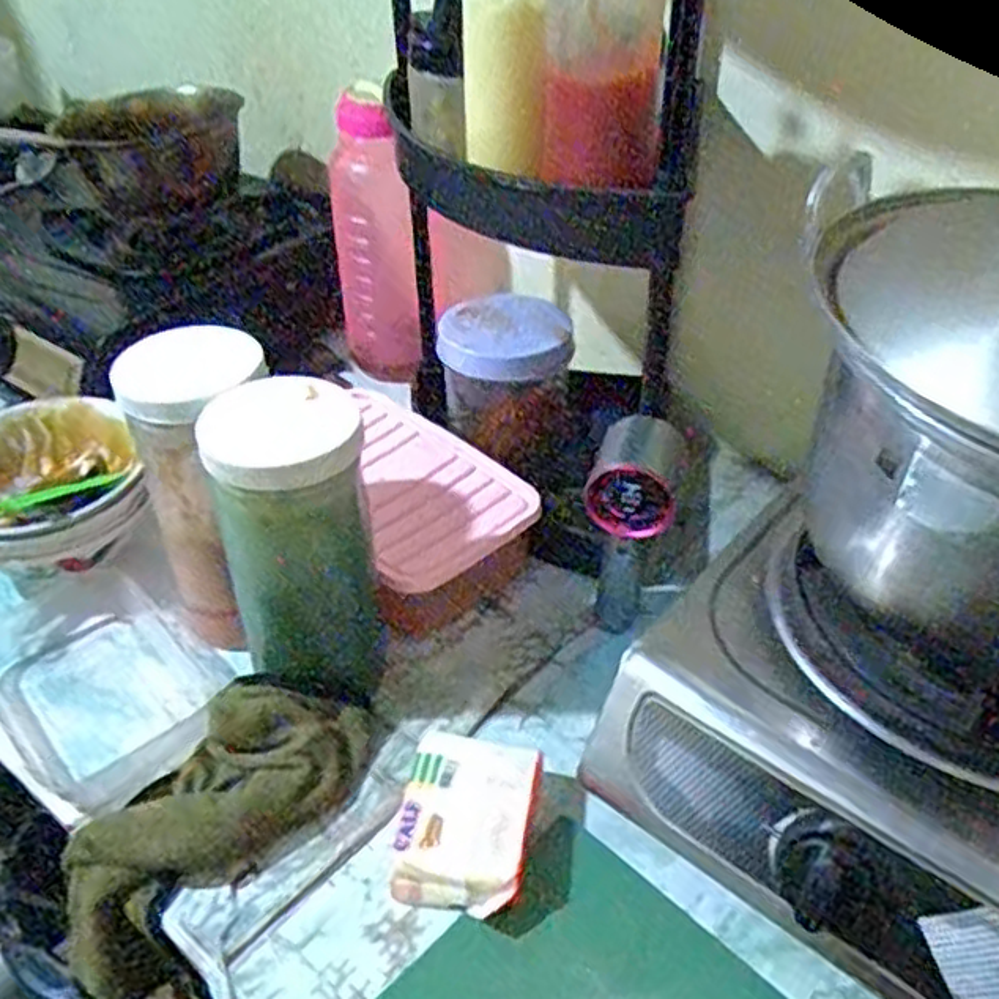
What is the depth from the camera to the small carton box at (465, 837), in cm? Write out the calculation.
Edge pixels: (480, 740), (446, 910)
Physical size across the line of sight ≈ 9.9 cm
Size in pixels = √((480 − 446)² + (910 − 740)²) = 173 px
Focal length ≈ 910 px
Depth = focal length × physical size / size in pixels = 910 × 9.9 / 173 = 52.1 cm
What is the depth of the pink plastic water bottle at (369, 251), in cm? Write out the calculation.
Edge pixels: (357, 81), (388, 381)
Physical size across the line of sight ≈ 28.9 cm
Size in pixels = √((388 − 357)² + (381 − 81)²) = 302 px
Depth = focal length × physical size / size in pixels = 910 × 28.9 / 302 = 87.1 cm
